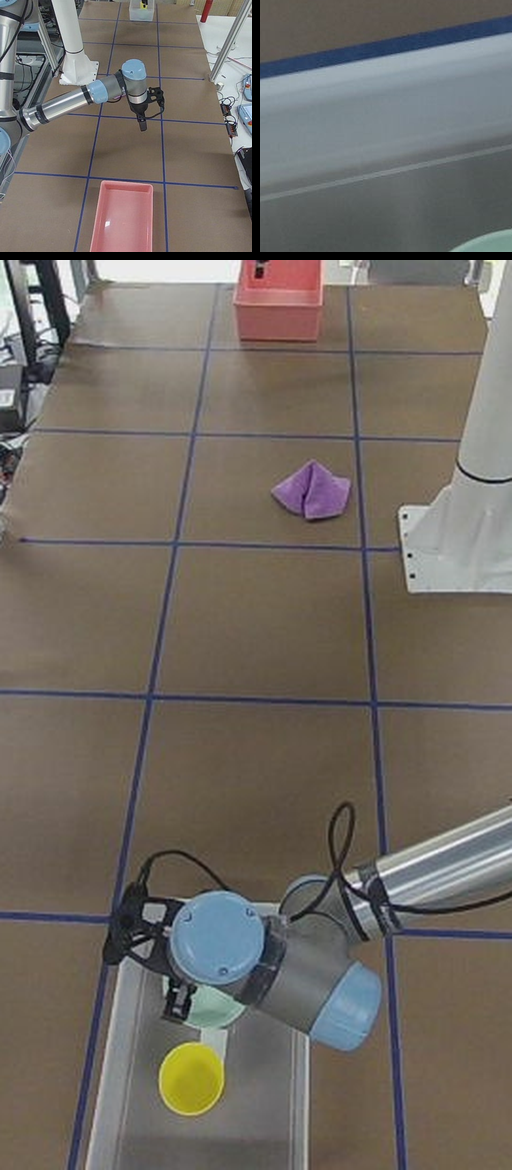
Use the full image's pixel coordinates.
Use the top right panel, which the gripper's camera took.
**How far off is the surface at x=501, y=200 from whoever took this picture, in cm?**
24.3 centimetres.

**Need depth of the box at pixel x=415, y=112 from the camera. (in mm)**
196 millimetres.

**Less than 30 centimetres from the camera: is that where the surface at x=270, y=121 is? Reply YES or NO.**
YES.

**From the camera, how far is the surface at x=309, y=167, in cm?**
24.0 centimetres.

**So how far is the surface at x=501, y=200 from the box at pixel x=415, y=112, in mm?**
74 millimetres.

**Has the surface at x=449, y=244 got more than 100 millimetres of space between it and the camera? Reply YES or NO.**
YES.

